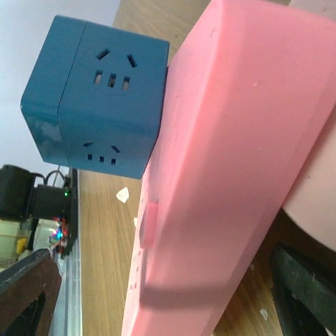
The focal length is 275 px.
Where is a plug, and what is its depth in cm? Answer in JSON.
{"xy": [99, 98], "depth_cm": 11.8}
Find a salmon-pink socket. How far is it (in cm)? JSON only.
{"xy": [239, 175], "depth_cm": 6.6}
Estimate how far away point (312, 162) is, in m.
0.065
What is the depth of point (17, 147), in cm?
75.3
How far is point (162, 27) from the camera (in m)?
0.289
